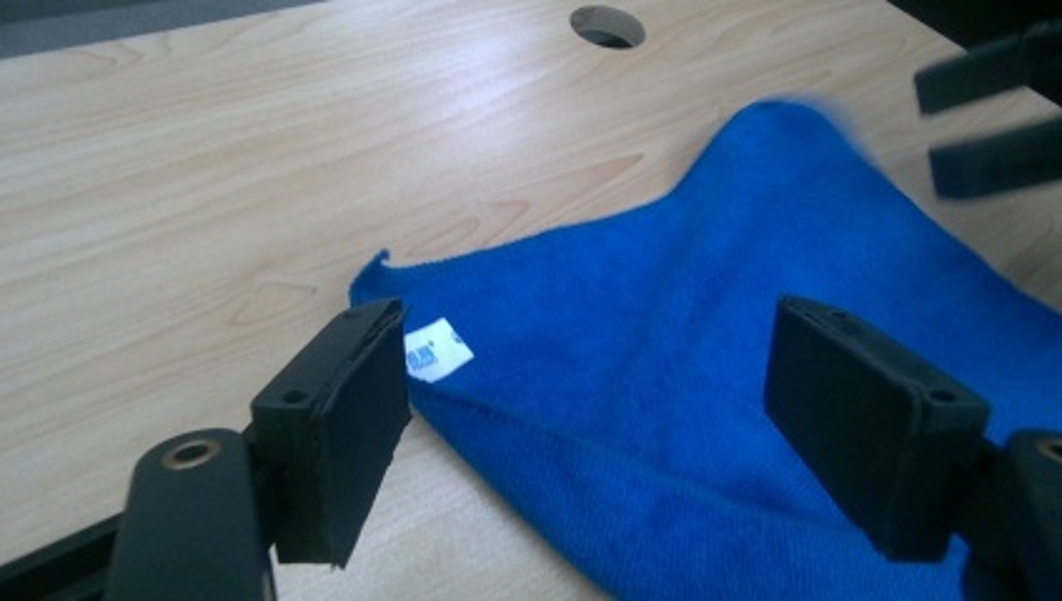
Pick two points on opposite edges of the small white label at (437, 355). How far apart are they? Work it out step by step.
Physical size ≈ 1.9 cm
Edge pixels: (423, 328), (446, 373)
Size in pixels = √((446 - 423)² + (373 - 328)²) = 51 px
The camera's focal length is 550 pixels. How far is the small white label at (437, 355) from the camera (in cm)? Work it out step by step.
Distance from the camera = focal length · physical size / size in pixels = 550 · 1.9 / 51 = 20.5 cm
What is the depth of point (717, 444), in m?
0.19
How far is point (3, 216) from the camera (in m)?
0.21
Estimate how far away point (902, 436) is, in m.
0.07
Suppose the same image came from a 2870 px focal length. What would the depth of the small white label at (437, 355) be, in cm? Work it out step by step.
Distance from the camera = focal length · physical size / size in pixels = 2870 · 1.9 / 51 = 106.9 cm
